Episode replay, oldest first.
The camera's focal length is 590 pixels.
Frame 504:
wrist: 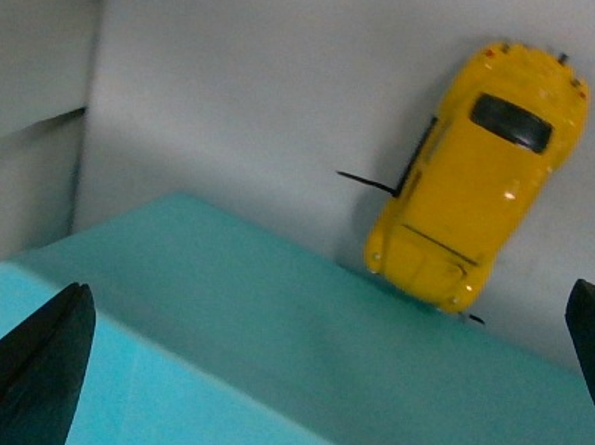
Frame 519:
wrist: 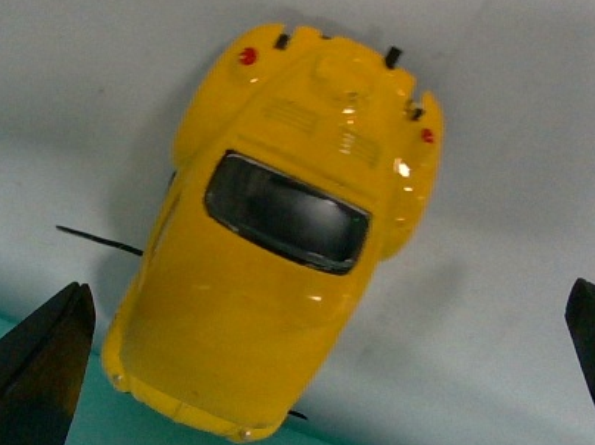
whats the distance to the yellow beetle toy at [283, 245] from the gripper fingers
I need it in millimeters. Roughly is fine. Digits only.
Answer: 16
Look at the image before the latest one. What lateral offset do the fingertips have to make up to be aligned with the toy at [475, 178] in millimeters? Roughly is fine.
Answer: right 58
